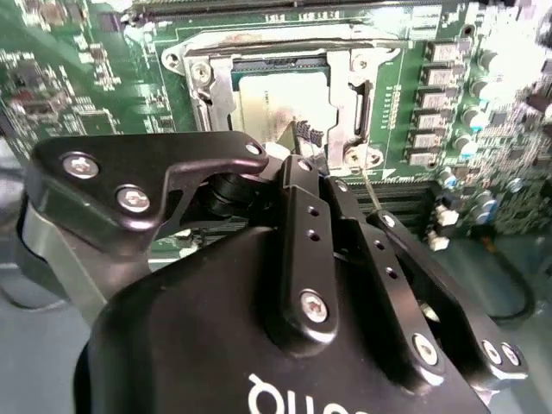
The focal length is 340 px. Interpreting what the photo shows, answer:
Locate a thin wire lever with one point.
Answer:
(373, 194)

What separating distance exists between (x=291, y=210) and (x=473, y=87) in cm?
12.0

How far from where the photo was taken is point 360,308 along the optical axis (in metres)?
0.085

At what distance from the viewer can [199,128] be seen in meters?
0.165

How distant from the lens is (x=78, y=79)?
15.6 cm

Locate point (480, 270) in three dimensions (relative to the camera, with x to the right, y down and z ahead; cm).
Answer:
(12.3, 3.8, 20.2)

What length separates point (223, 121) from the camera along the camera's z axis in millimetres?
161

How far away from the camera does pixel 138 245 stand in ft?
0.240

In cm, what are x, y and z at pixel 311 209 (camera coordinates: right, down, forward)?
(1.1, 0.1, 10.2)

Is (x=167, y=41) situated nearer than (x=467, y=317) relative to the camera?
No

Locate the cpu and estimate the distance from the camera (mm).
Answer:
[278,97], 153 mm

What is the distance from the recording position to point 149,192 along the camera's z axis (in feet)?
0.255

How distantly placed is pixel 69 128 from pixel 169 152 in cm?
11.1

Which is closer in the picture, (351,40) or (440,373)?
(440,373)

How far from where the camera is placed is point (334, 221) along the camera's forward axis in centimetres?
11.5

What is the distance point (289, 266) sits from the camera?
7.5 centimetres

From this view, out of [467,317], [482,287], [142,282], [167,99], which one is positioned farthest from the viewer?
[482,287]

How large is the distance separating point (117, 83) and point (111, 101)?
10 millimetres

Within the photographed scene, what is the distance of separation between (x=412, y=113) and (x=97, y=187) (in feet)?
0.484
